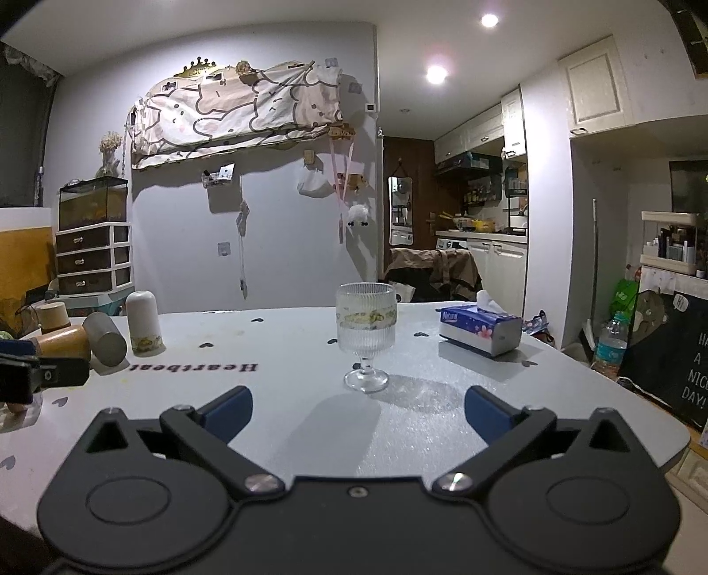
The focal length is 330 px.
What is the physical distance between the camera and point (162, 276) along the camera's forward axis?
1304 mm

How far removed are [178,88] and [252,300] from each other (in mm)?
1097

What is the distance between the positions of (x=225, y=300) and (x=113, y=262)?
547mm

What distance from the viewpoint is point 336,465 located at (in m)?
0.265

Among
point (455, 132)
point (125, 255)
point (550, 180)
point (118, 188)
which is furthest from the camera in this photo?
point (455, 132)

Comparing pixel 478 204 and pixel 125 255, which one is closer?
pixel 125 255

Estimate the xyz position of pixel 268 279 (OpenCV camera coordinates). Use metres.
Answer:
(-0.403, -0.119, 1.391)

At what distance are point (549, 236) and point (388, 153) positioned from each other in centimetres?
233.0

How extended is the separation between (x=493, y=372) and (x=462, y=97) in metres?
2.463

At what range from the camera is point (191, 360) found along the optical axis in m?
0.484

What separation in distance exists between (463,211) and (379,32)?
2617 mm

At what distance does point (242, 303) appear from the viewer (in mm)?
1395

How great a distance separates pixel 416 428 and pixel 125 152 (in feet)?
5.436

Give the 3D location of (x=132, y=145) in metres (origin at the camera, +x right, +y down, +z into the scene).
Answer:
(-1.043, -0.736, 1.098)

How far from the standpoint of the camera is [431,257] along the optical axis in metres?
1.436

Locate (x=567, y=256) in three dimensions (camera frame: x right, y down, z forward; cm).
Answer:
(114.1, -27.9, 154.8)

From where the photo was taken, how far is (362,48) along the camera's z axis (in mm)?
1201

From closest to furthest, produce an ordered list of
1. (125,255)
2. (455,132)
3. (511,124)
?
(125,255) < (511,124) < (455,132)

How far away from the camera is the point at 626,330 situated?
124.2cm

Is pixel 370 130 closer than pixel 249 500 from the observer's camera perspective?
No

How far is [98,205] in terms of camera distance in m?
1.012

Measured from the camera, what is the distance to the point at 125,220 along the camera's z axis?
1.182 m

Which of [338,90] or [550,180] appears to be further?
[550,180]
